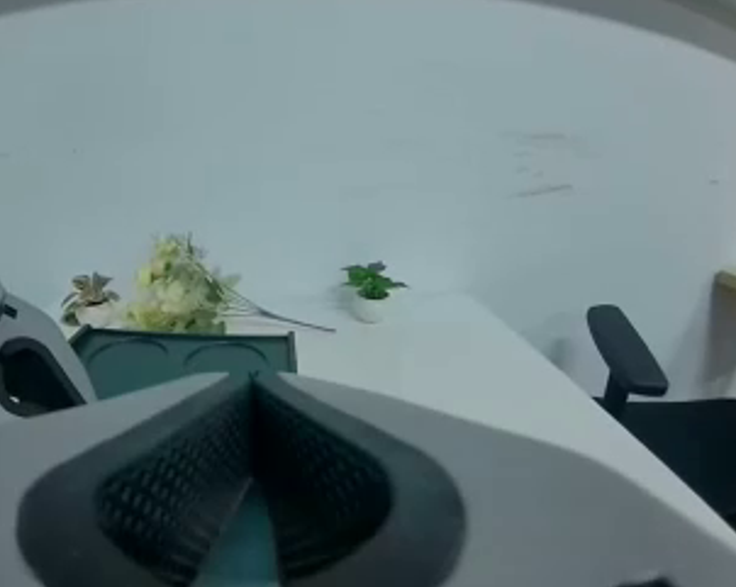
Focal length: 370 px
[request] How far does the camera sit from the point at (x=500, y=103)? Tell me briefly.
[reply] Maybe 62.7 cm.
[request] Which of the point at (x=45, y=32) and the point at (x=159, y=427) is the camera farther from? Tell me briefly.
[reply] The point at (x=45, y=32), I'd say.
[request] Distance, the point at (x=500, y=103) to the point at (x=45, y=32)? Tell me briefly.
[reply] 86.4 cm or so.
[request] Would you say the point at (x=96, y=45) sits under 23 cm away from the camera?
[reply] no
